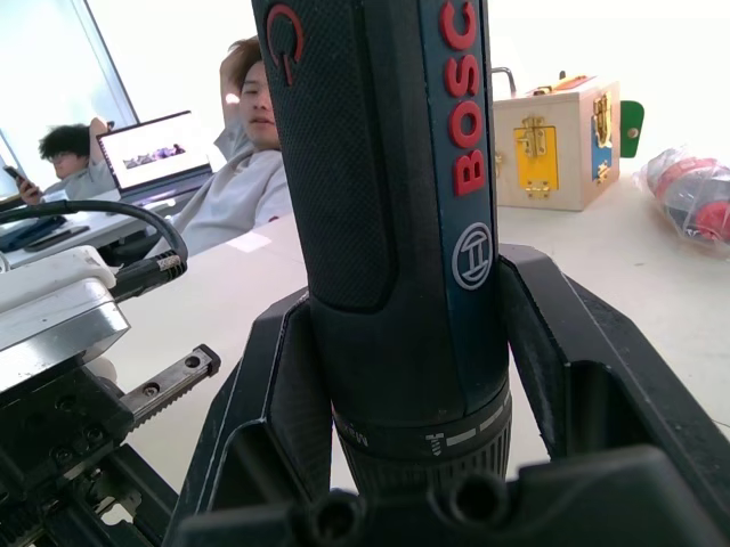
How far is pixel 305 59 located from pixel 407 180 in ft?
0.07

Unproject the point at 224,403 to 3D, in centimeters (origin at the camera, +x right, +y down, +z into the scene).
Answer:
(-2.1, 2.0, 6.4)

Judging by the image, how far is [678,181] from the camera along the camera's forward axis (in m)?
0.40

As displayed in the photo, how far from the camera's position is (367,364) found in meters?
0.08

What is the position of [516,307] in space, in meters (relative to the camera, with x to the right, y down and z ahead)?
(0.025, 0.006, 0.073)

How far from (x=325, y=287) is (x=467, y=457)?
0.141ft

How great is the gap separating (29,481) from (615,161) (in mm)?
622

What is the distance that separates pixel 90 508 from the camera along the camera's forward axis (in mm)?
133

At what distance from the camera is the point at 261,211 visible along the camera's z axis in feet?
2.96

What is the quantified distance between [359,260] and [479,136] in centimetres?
2.7

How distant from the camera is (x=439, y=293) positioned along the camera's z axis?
0.07 m

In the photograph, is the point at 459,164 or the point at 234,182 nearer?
the point at 459,164

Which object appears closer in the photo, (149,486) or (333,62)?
(333,62)

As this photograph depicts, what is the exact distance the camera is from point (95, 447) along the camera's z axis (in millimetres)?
133

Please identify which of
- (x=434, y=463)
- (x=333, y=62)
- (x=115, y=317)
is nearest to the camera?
(x=333, y=62)

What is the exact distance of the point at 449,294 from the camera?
0.232 ft

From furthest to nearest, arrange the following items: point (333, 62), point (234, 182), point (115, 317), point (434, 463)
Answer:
point (234, 182), point (115, 317), point (434, 463), point (333, 62)

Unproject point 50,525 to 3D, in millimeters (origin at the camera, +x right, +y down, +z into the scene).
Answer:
(-91, 74, 126)

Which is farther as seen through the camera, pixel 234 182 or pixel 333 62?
pixel 234 182

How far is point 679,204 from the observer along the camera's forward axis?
1.292 ft

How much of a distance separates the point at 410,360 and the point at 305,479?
25mm

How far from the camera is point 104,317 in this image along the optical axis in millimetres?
115
